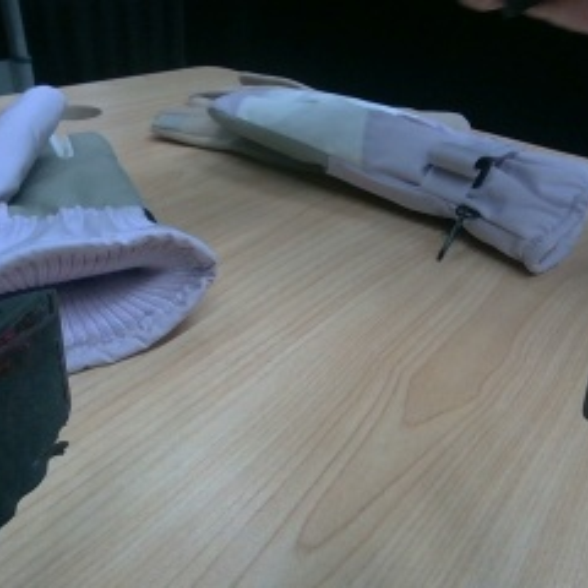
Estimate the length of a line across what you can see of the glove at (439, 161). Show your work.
Real span ≈ 20.8 cm
Edges: (275, 86), (582, 227)
Apparent span = √((582 − 275)² + (227 − 86)²) = 338 px
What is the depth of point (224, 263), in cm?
25.6
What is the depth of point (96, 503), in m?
0.144
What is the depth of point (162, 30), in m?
0.962
